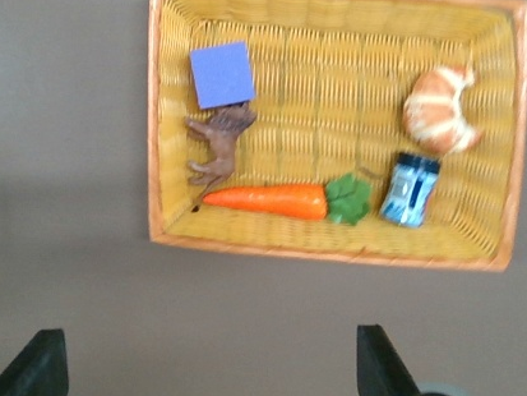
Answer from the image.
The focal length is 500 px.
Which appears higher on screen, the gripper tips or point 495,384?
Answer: In the photo, the gripper tips appear higher than point 495,384.
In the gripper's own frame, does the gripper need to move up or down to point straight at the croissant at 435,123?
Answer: It's up in the gripper's frame.
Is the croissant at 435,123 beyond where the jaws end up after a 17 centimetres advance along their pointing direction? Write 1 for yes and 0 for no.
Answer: 1
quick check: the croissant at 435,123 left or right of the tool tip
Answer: Hmm, right.
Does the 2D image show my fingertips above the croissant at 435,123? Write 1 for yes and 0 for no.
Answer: 0.
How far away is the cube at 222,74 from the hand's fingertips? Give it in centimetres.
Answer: 37.7 centimetres away.
